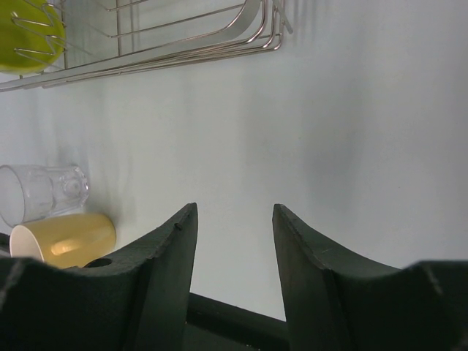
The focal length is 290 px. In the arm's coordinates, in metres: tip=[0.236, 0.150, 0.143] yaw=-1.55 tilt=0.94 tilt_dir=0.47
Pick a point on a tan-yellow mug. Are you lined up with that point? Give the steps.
Tan-yellow mug: at (70, 240)
Going straight down, the gripper lands at: (310, 185)
Gap right in the image ≈ -0.270 m
Gap up in the image ≈ -0.072 m
Image right, in the arm's axes = (cos(yaw), sin(yaw)) = (cos(-1.55), sin(-1.55)) = (0.021, -1.000)
Image up, in the arm's axes = (-sin(yaw), cos(yaw)) = (1.000, 0.021)
Move = gap right × image right + gap up × image up = -0.270 × (0.021, -1.000) + (-0.072) × (1.000, 0.021) = (-0.078, 0.268) m
Goal = tip + move = (0.236, 0.150) + (-0.078, 0.268) = (0.158, 0.418) m
Length of the move = √((-0.078)² + 0.268²) = 0.279 m
Lined up (within 0.02 m)? 0.279 ≥ 0.02, so no
